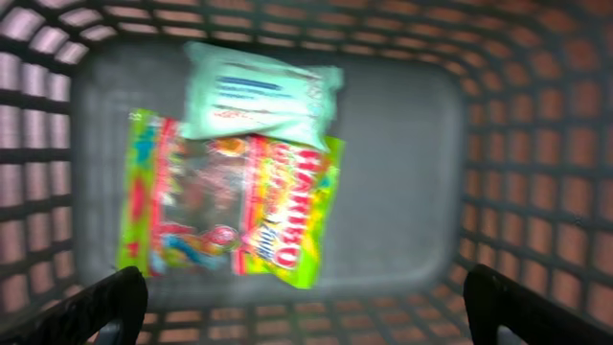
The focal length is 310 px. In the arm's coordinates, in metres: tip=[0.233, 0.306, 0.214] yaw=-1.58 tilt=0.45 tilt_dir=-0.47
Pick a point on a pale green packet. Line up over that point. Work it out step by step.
Pale green packet: at (254, 95)
Where the gripper would land: (263, 202)
Offset right in the image ≈ -0.009 m
Offset up in the image ≈ 0.086 m
Image right, in the arm's axes = (cos(yaw), sin(yaw)) = (cos(-1.58), sin(-1.58)) = (-0.009, -1.000)
Image up, in the arm's axes = (-sin(yaw), cos(yaw)) = (1.000, -0.009)
Move = offset right × image right + offset up × image up = -0.009 × (-0.009, -1.000) + 0.086 × (1.000, -0.009) = (0.086, 0.008) m
New position = tip + move = (0.233, 0.306) + (0.086, 0.008) = (0.319, 0.314) m
Distance to move = √(0.086² + 0.008²) = 0.086 m
Lined up before the move (within 0.02 m)? 0.086 ≥ 0.02, so no
